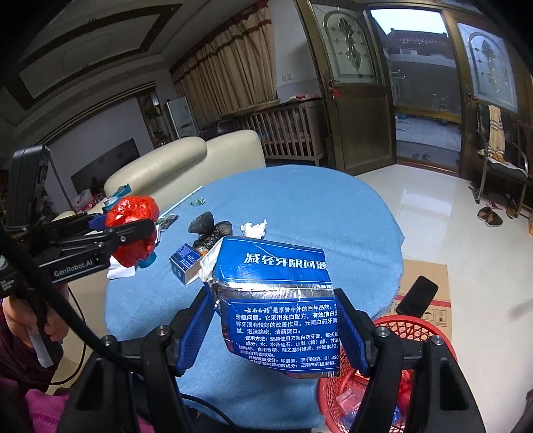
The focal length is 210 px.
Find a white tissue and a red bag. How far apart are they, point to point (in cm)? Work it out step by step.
White tissue: at (254, 229), depth ~ 45.6 cm
Red bag: at (133, 213), depth ~ 17.0 cm
Difference in the image plane ~ 10.0 cm
Depth difference = 45.6 - 17.0 = 28.6 cm
Straight-line distance = sqrt(difference in the image plane**2 + depth difference**2) = sqrt(10.0**2 + 28.6**2) = 30.3 cm
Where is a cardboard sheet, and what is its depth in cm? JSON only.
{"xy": [439, 272], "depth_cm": 44.0}
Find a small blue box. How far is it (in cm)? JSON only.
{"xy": [185, 261], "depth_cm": 42.1}
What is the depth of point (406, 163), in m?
2.05
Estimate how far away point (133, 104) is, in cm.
305.4
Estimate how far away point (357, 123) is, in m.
1.71
